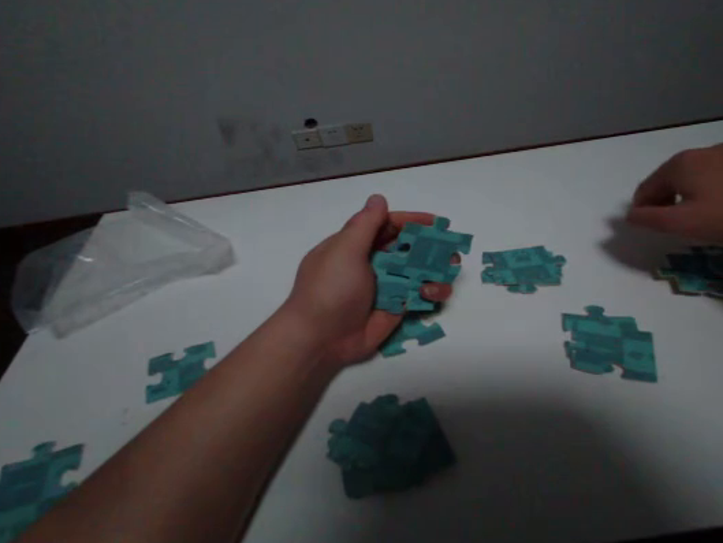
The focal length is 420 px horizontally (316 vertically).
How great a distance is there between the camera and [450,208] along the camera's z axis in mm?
423

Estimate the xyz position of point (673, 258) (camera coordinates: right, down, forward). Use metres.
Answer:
(0.250, -0.014, 0.323)

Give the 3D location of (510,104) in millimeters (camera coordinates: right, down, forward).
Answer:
(478, -710, 1264)

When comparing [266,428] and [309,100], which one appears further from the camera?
[309,100]

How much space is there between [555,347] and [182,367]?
0.284 metres

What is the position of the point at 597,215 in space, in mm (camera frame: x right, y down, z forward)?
(225, -70, 383)

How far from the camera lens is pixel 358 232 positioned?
10.50 inches

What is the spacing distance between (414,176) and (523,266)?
0.201 meters

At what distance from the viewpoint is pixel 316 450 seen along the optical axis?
0.281 m

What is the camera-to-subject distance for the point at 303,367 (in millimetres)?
262

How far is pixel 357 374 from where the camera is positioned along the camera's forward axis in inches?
12.47

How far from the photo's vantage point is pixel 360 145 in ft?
4.471

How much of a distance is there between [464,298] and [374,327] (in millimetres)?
95

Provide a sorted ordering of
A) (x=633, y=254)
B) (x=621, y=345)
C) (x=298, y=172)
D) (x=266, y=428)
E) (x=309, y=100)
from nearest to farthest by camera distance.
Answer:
(x=266, y=428) < (x=621, y=345) < (x=633, y=254) < (x=309, y=100) < (x=298, y=172)

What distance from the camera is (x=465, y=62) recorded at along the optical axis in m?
1.167

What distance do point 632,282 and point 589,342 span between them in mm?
81

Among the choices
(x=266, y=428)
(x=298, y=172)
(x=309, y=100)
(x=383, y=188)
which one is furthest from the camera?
(x=298, y=172)

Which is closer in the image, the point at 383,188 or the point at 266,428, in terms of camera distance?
the point at 266,428

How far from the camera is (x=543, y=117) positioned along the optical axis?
131.4 centimetres

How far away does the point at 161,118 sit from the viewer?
122.0 centimetres

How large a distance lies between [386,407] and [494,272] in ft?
0.536

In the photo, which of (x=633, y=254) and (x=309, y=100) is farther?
(x=309, y=100)

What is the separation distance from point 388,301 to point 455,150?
1.278 metres
